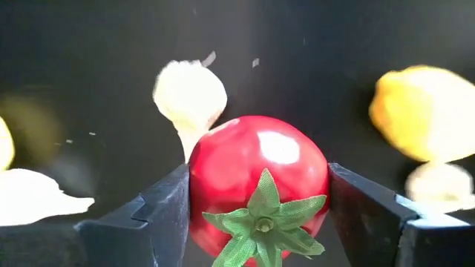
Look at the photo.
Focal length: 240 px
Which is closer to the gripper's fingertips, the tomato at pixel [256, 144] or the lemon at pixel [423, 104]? the tomato
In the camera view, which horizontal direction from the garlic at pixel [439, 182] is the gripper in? left
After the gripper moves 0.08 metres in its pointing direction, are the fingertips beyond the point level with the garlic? yes
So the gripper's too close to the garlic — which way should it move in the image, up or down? up
